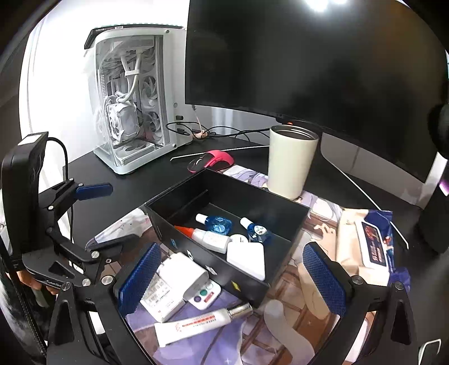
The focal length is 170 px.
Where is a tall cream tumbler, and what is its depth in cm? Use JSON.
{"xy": [292, 161], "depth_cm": 26.0}
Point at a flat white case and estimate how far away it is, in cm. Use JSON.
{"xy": [247, 258], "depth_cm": 19.6}
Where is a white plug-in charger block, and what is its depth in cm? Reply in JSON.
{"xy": [182, 271], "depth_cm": 17.1}
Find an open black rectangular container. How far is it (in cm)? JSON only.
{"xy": [281, 206], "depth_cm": 22.2}
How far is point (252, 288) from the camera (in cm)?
13.9
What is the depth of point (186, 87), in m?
0.40
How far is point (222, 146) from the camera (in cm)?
53.8
